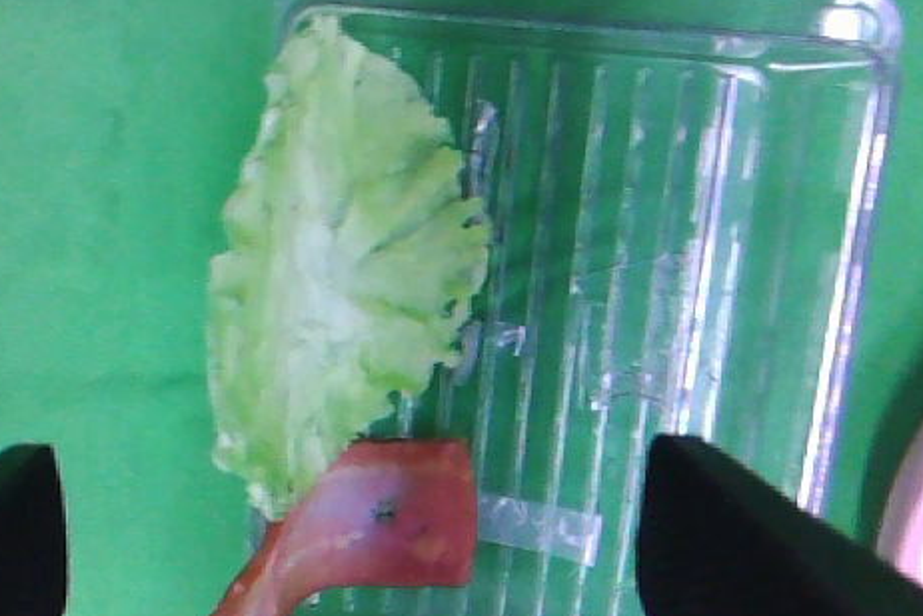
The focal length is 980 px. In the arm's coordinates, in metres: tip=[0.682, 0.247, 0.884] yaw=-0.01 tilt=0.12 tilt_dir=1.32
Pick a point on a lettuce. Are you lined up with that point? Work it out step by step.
Lettuce: at (350, 269)
Spot straight below the gripper: (326, 255)
Gap right in the picture: about 0.006 m
Gap up in the picture: about -0.006 m
Picture right, in the arm's axes = (cos(yaw), sin(yaw)) = (cos(-0.01), sin(-0.01)) = (1.000, -0.010)
Picture up, in the arm's axes = (-sin(yaw), cos(yaw)) = (0.010, 1.000)
Move = gap right * picture right + gap up * picture up = 0.006 * (1.000, -0.010) + (-0.006) * (0.010, 1.000) = (0.006, -0.006) m
New position = tip + move = (0.682, 0.247) + (0.006, -0.006) = (0.688, 0.241) m
Distance to move = sqrt(0.006^2 + (-0.006)^2) = 0.008 m
Lined up (within 0.02 m)? 0.008 < 0.02, so yes
